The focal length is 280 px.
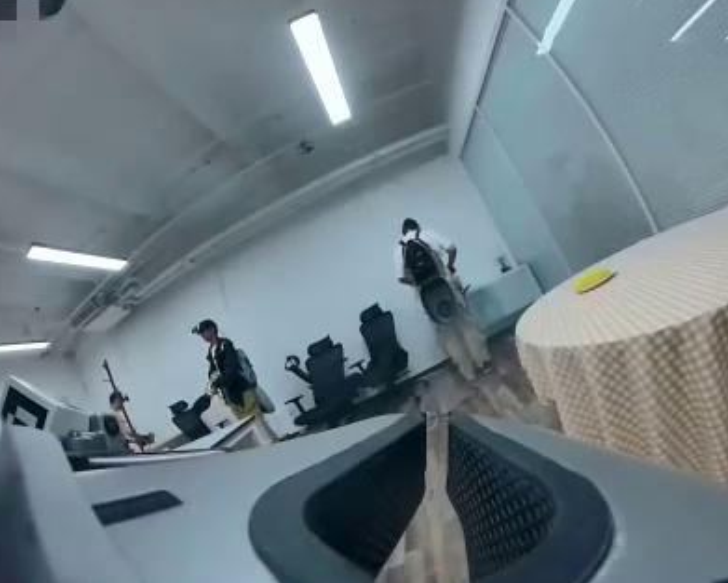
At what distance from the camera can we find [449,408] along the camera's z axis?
216.9 centimetres

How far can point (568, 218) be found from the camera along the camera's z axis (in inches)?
65.66

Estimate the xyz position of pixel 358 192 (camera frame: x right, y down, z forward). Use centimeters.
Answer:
(-10.3, -129.4, 363.9)

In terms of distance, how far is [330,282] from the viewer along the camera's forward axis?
3.635 metres

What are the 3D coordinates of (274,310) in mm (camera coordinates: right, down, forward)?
(-1182, 247, 3796)

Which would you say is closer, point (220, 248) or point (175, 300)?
point (220, 248)

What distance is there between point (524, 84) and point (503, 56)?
279 mm

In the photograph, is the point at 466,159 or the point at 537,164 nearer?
the point at 537,164

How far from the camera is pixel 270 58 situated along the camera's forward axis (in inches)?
91.25

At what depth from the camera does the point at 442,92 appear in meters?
2.616

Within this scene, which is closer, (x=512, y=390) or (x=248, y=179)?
(x=512, y=390)

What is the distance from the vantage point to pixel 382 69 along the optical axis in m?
2.777

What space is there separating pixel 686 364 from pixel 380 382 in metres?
2.876

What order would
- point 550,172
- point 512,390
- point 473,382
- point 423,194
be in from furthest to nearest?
point 423,194
point 473,382
point 512,390
point 550,172

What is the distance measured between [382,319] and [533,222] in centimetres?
190.8

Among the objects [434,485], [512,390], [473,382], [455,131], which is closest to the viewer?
[434,485]

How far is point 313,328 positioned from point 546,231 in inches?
113.37

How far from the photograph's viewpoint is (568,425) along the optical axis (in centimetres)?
53.2

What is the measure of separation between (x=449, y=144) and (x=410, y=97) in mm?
766

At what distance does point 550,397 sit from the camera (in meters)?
0.619

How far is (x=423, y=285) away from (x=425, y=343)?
107.8 centimetres

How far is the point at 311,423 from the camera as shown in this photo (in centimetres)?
267.9

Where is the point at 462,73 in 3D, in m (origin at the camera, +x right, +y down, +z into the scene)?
(0.786, -1.969, 2.016)
